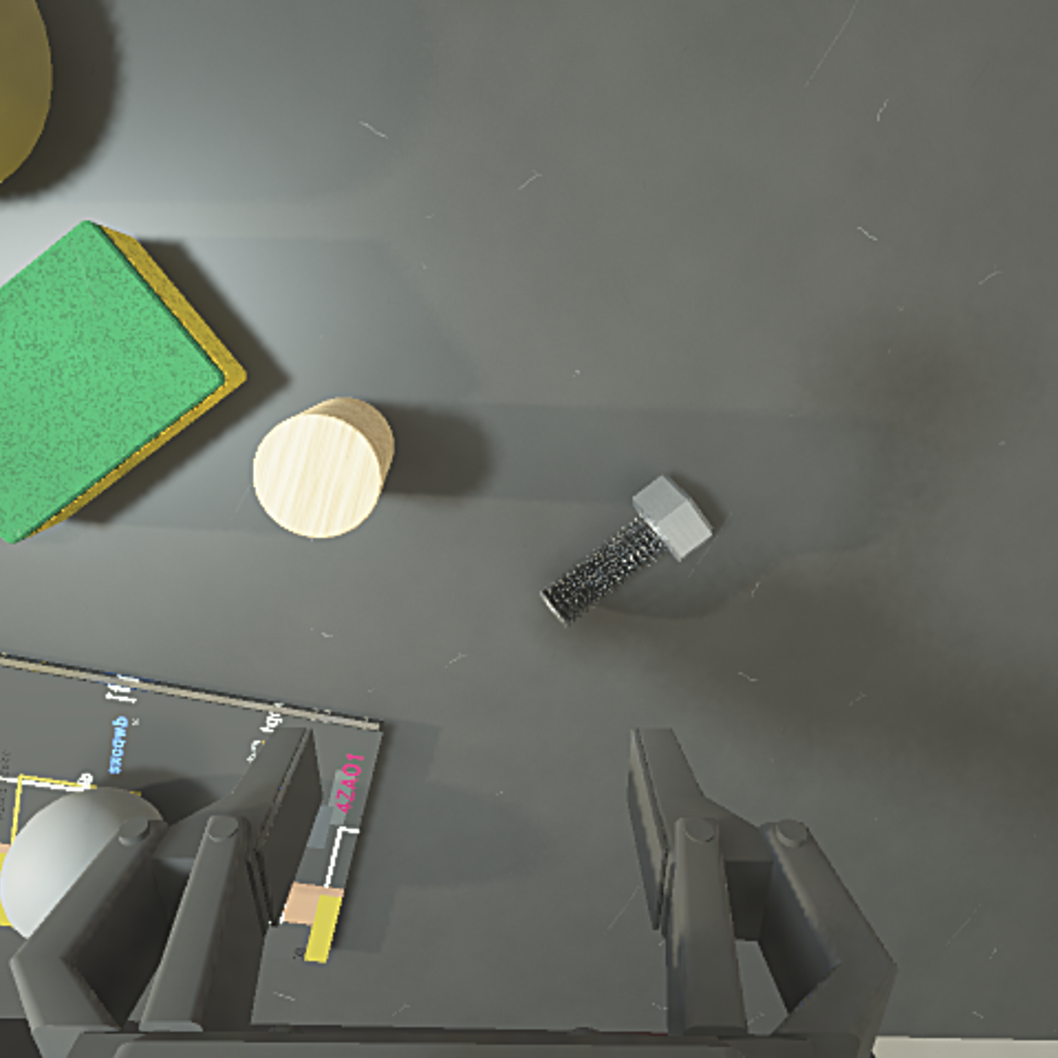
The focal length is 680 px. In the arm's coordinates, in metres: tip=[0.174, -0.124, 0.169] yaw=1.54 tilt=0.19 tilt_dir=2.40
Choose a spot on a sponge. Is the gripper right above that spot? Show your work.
Sponge: pixel (58, 382)
Spot straight below the gripper: (451, 552)
Gap right in the picture: about -0.129 m
Gap up in the picture: about 0.074 m
Picture right, in the arm's axes = (cos(yaw), sin(yaw)) = (cos(1.54), sin(1.54)) = (0.031, 1.000)
Picture up, in the arm's axes = (-sin(yaw), cos(yaw)) = (-1.000, 0.031)
Move = gap right * picture right + gap up * picture up = -0.129 * (0.031, 1.000) + 0.074 * (-1.000, 0.031) = (-0.078, -0.127) m
Goal = tip + move = (0.174, -0.124) + (-0.078, -0.127) = (0.096, -0.251) m
Distance to move = sqrt((-0.078)^2 + (-0.127)^2) = 0.149 m
Lined up (within 0.02 m)? 0.149 >= 0.02, so no
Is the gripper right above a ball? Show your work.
Ball: pixel (62, 849)
Spot straight below the gripper: (451, 552)
Gap right in the picture: about -0.144 m
Gap up in the picture: about -0.089 m
Picture right, in the arm's axes = (cos(yaw), sin(yaw)) = (cos(1.54), sin(1.54)) = (0.031, 1.000)
Picture up, in the arm's axes = (-sin(yaw), cos(yaw)) = (-1.000, 0.031)
Move = gap right * picture right + gap up * picture up = -0.144 * (0.031, 1.000) + (-0.089) * (-1.000, 0.031) = (0.085, -0.147) m
Goal = tip + move = (0.174, -0.124) + (0.085, -0.147) = (0.259, -0.271) m
Distance to move = sqrt(0.085^2 + (-0.147)^2) = 0.170 m
Lined up (within 0.02 m)? 0.170 >= 0.02, so no
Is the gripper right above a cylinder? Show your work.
Cylinder: pixel (325, 468)
Spot straight below the gripper: (451, 552)
Gap right in the picture: about -0.039 m
Gap up in the picture: about 0.050 m
Picture right, in the arm's axes = (cos(yaw), sin(yaw)) = (cos(1.54), sin(1.54)) = (0.031, 1.000)
Picture up, in the arm's axes = (-sin(yaw), cos(yaw)) = (-1.000, 0.031)
Move = gap right * picture right + gap up * picture up = -0.039 * (0.031, 1.000) + 0.050 * (-1.000, 0.031) = (-0.051, -0.037) m
Goal = tip + move = (0.174, -0.124) + (-0.051, -0.037) = (0.123, -0.161) m
Distance to move = sqrt((-0.051)^2 + (-0.037)^2) = 0.063 m
Lined up (within 0.02 m)? 0.063 >= 0.02, so no
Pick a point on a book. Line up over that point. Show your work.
Book: pixel (89, 735)
Spot straight below the gripper: (451, 552)
Gap right in the picture: about -0.154 m
Gap up in the picture: about -0.071 m
Picture right, in the arm's axes = (cos(yaw), sin(yaw)) = (cos(1.54), sin(1.54)) = (0.031, 1.000)
Picture up, in the arm's axes = (-sin(yaw), cos(yaw)) = (-1.000, 0.031)
Move = gap right * picture right + gap up * picture up = -0.154 * (0.031, 1.000) + (-0.071) * (-1.000, 0.031) = (0.066, -0.156) m
Goal = tip + move = (0.174, -0.124) + (0.066, -0.156) = (0.240, -0.280) m
Distance to move = sqrt(0.066^2 + (-0.156)^2) = 0.169 m
Lined up before the move (within 0.02 m)? 0.169 >= 0.02, so no
